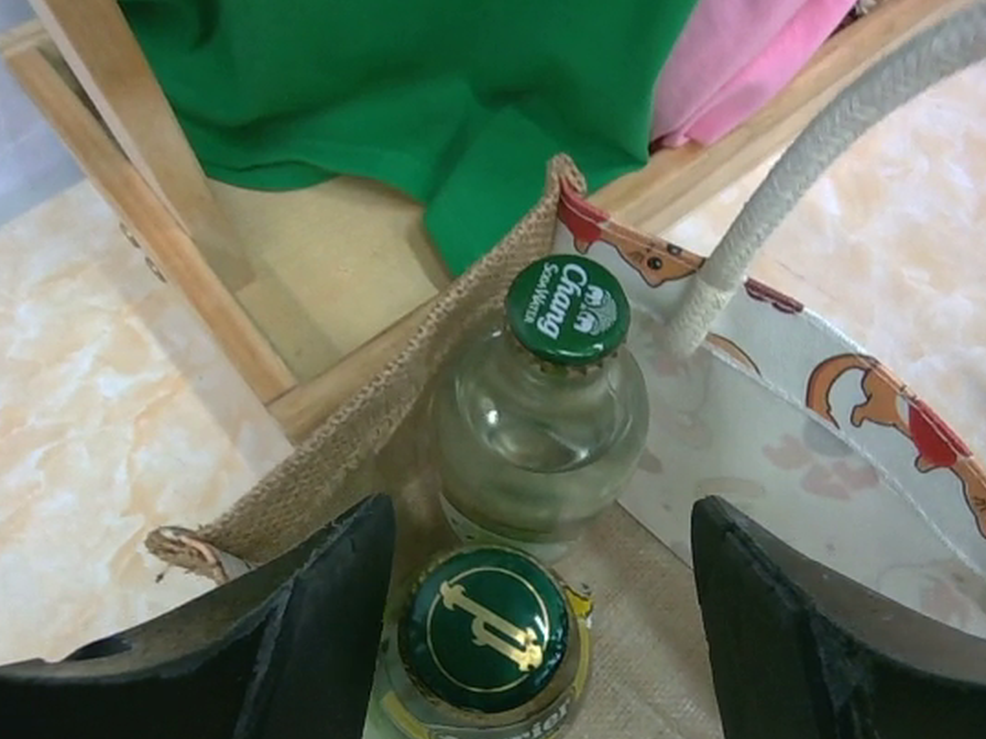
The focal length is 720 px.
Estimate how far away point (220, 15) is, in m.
0.28
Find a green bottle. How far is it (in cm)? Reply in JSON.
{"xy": [539, 404], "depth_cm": 17.1}
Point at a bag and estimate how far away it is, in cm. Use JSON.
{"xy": [779, 417], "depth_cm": 21.1}
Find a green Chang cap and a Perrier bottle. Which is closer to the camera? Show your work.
Green Chang cap: at (569, 312), depth ≈ 15.2 cm
Perrier bottle: at (486, 650), depth ≈ 10.6 cm
Comparison: 10.6 < 15.2
Answer: Perrier bottle
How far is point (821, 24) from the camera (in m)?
0.27
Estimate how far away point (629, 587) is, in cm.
29.7
